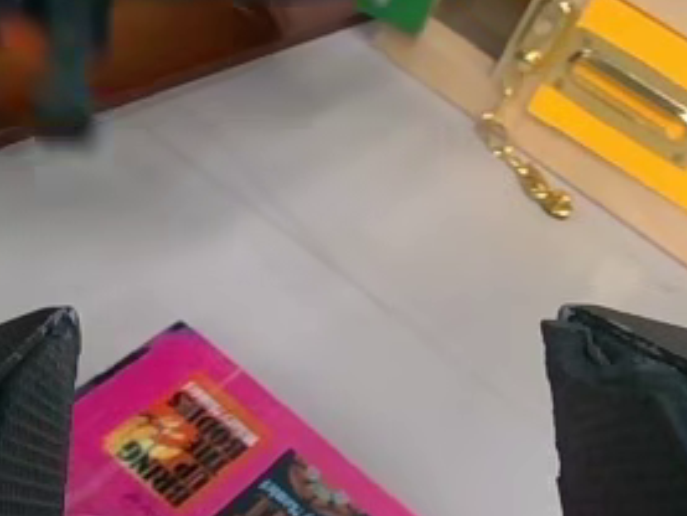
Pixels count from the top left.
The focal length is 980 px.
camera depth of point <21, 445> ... 77 millimetres
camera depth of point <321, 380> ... 328 millimetres
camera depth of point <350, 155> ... 434 millimetres
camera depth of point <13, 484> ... 74 millimetres
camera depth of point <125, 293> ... 324 millimetres
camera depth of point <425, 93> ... 489 millimetres
